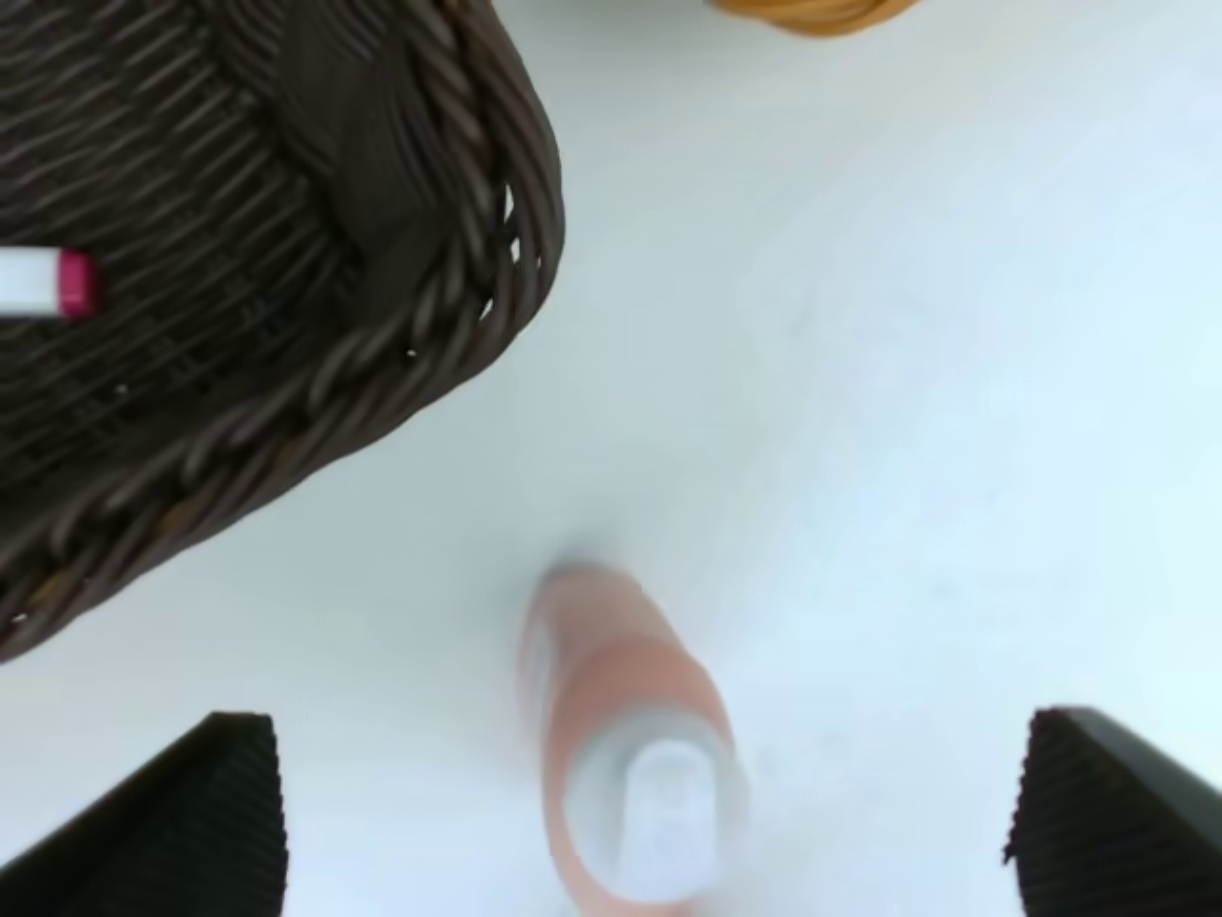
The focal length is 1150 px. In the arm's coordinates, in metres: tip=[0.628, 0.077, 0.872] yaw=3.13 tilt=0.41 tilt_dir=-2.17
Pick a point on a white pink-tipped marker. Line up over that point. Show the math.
White pink-tipped marker: at (48, 281)
Where the gripper would land: (485, 554)
Offset right in the picture ≈ -0.088 m
Offset up in the picture ≈ 0.061 m
Picture right, in the arm's axes = (cos(yaw), sin(yaw)) = (cos(3.13), sin(3.13)) = (-1.000, 0.012)
Picture up, in the arm's axes = (-sin(yaw), cos(yaw)) = (-0.012, -1.000)
Move = offset right × picture right + offset up × picture up = -0.088 × (-1.000, 0.012) + 0.061 × (-0.012, -1.000) = (0.087, -0.062) m
Target = tip + move = (0.628, 0.077) + (0.087, -0.062) = (0.715, 0.015) m
Distance to move = √(0.087² + (-0.062)²) = 0.107 m
Already lined up (within 0.02 m)? 0.107 ≥ 0.02, so no
